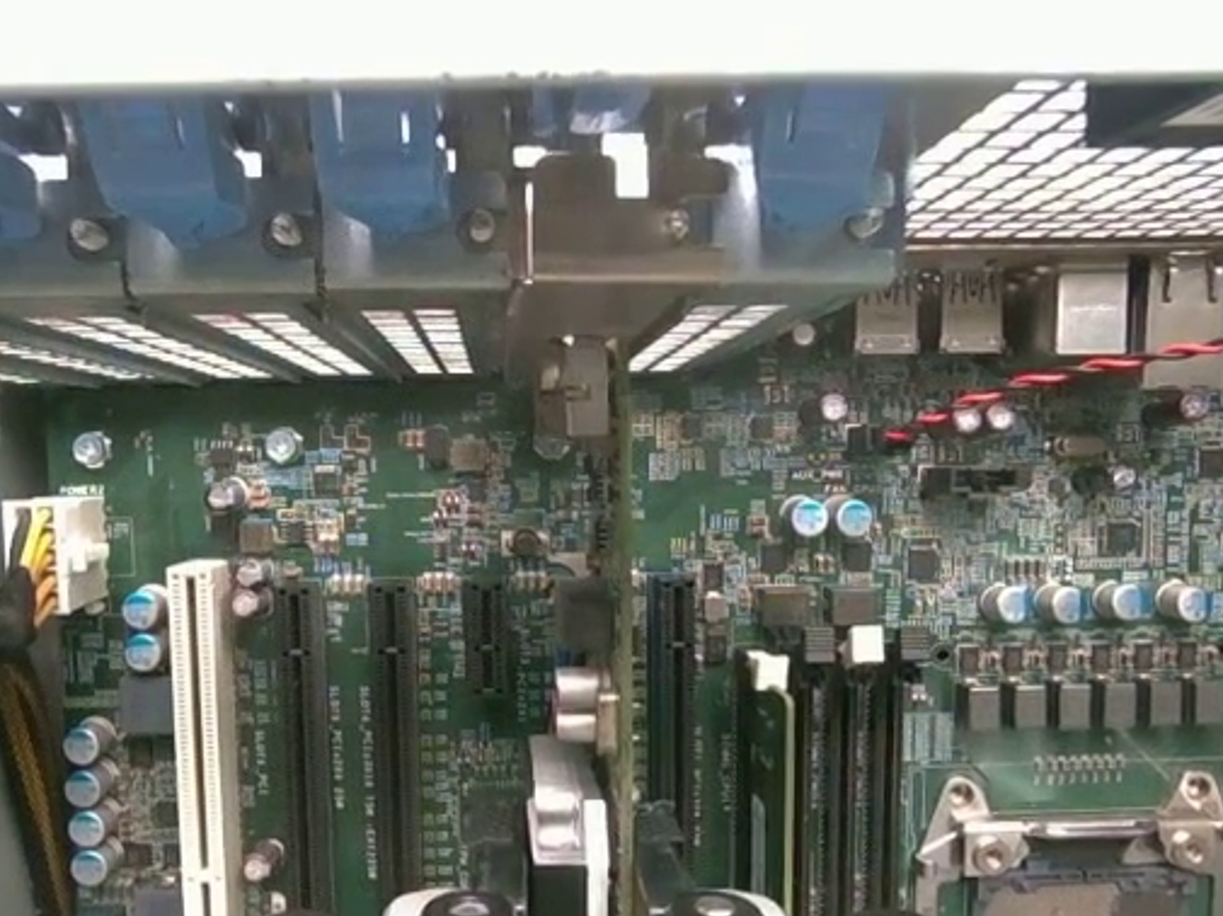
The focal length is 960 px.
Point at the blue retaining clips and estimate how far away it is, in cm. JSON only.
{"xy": [379, 165], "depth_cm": 8.7}
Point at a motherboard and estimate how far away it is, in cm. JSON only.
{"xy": [415, 529], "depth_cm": 21.1}
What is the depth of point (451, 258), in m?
0.100
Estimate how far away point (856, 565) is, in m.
0.214
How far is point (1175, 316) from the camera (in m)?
0.182
